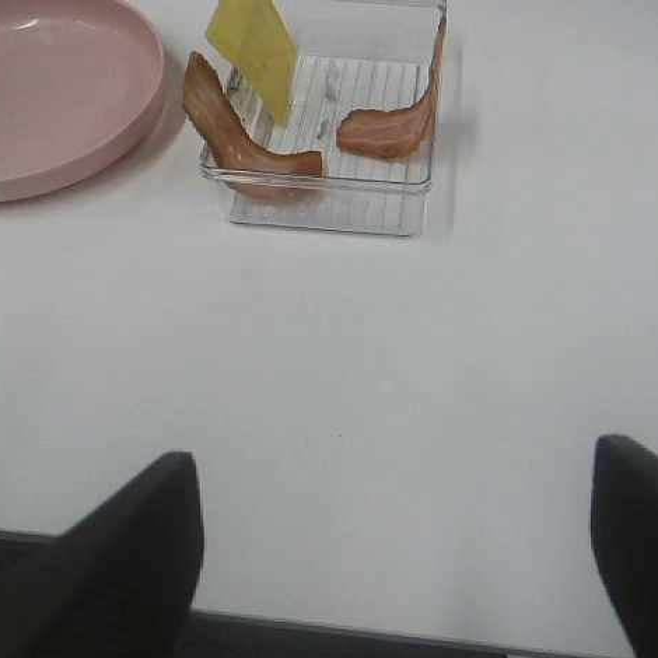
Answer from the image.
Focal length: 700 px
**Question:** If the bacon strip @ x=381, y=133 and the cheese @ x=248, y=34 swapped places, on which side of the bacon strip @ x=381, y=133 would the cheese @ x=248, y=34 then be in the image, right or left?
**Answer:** right

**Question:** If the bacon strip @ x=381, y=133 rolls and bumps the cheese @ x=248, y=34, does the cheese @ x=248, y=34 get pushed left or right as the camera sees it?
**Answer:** left

